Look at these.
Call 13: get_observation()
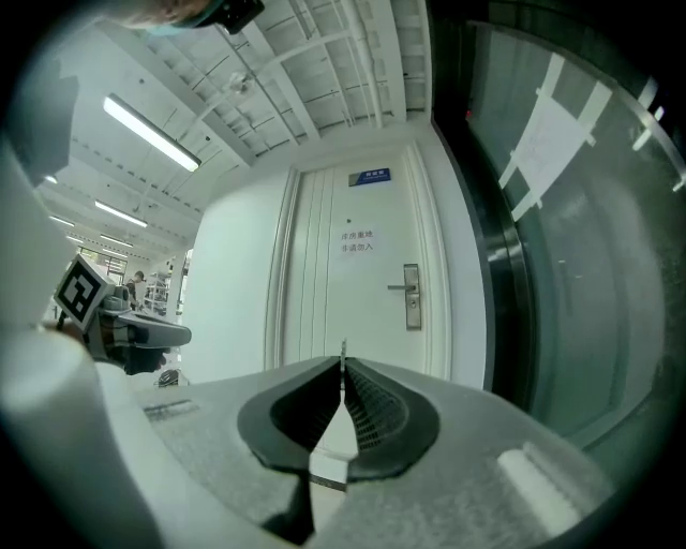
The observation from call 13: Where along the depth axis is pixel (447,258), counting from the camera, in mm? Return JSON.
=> {"result_mm": 724}
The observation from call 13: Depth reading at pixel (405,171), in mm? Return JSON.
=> {"result_mm": 932}
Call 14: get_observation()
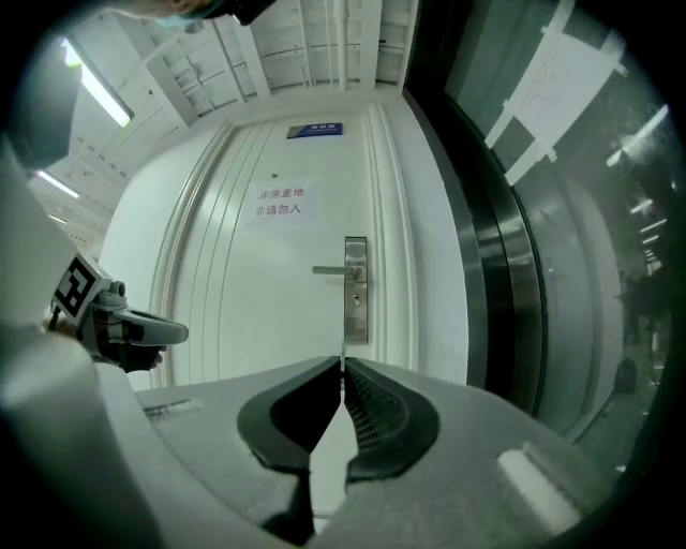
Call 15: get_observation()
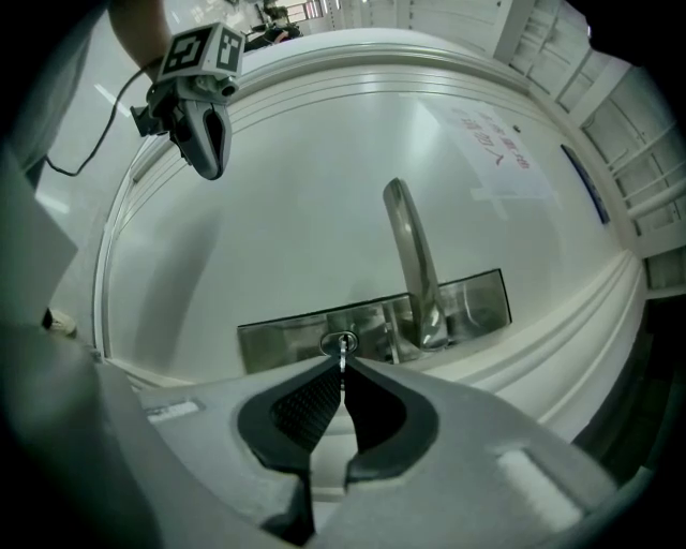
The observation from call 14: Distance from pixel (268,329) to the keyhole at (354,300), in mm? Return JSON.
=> {"result_mm": 287}
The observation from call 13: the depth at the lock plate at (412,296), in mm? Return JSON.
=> {"result_mm": 767}
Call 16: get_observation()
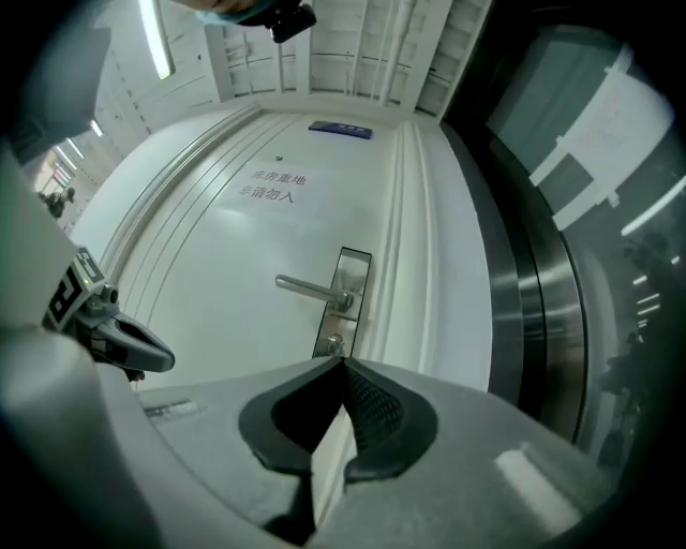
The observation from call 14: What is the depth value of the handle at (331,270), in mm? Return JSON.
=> {"result_mm": 436}
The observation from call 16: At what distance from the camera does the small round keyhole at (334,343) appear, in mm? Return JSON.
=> {"result_mm": 282}
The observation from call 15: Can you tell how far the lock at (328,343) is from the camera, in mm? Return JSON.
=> {"result_mm": 158}
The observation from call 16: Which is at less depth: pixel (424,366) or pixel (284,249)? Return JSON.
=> {"result": "pixel (424,366)"}
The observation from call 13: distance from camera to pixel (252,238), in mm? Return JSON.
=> {"result_mm": 1179}
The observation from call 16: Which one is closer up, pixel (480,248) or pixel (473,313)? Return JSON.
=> {"result": "pixel (473,313)"}
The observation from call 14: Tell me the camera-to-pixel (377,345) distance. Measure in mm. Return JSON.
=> {"result_mm": 423}
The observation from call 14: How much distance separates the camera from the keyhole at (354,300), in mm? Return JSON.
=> {"result_mm": 474}
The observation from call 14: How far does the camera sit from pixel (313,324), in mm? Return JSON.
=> {"result_mm": 472}
